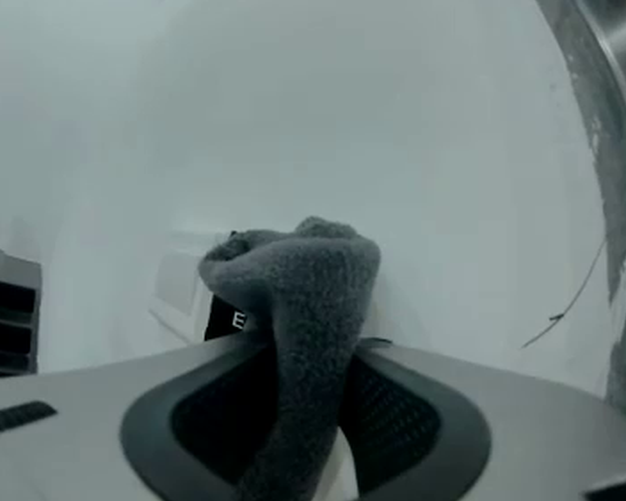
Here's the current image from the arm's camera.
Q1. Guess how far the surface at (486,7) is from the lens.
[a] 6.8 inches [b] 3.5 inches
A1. b

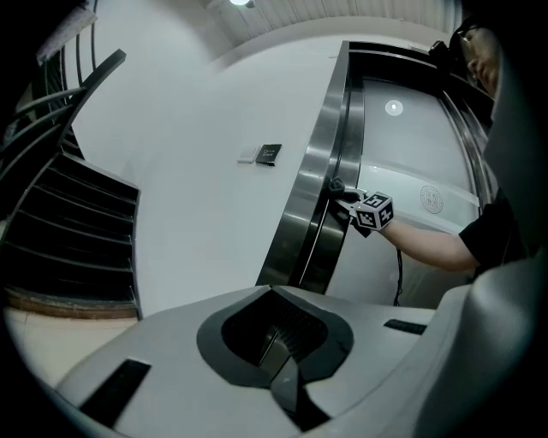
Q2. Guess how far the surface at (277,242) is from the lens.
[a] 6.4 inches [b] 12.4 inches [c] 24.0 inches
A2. b

